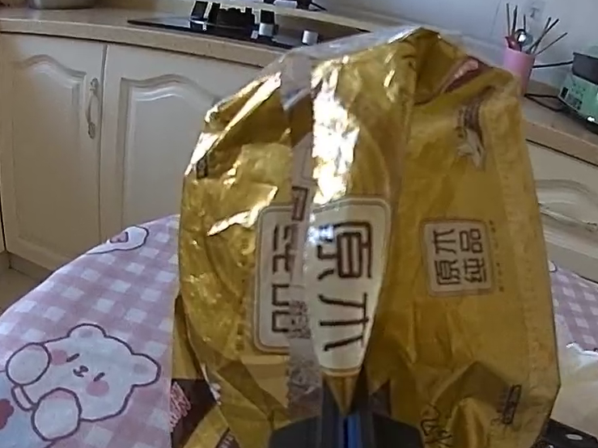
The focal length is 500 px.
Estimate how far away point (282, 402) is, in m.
0.126
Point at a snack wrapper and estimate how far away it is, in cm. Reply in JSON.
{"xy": [362, 245], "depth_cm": 11.3}
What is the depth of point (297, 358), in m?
0.125
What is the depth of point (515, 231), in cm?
13.9
